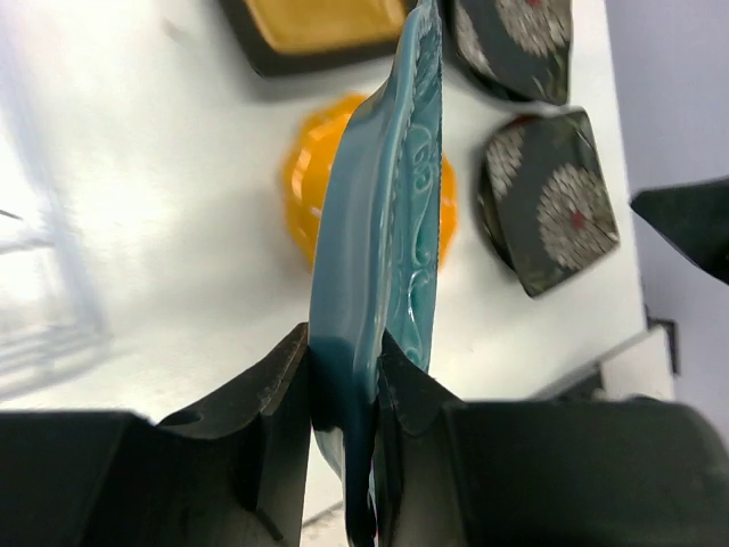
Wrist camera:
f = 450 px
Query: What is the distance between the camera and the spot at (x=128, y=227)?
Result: Its depth is about 0.337 m.
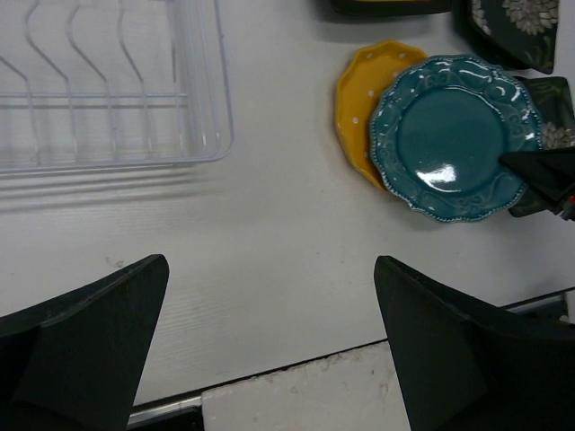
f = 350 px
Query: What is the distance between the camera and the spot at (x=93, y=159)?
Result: Its depth is about 0.327 m.
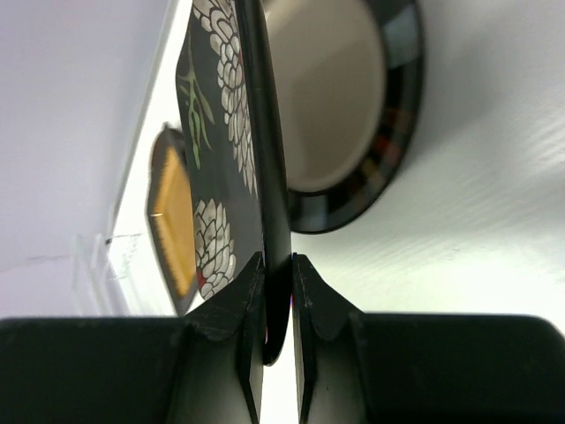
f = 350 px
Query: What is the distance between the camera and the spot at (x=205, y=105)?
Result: Its depth is about 0.226 m.
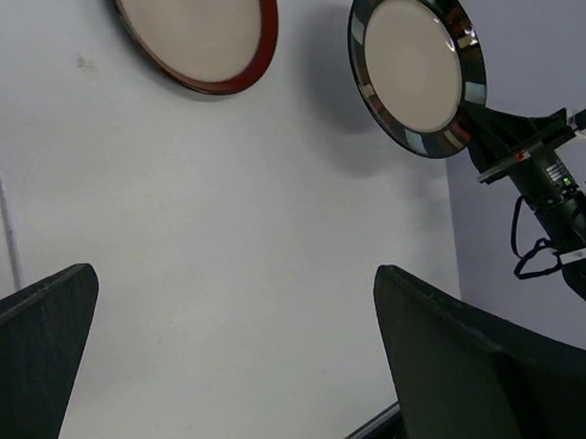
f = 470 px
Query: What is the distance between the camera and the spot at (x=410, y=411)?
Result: Its depth is about 0.120 m.
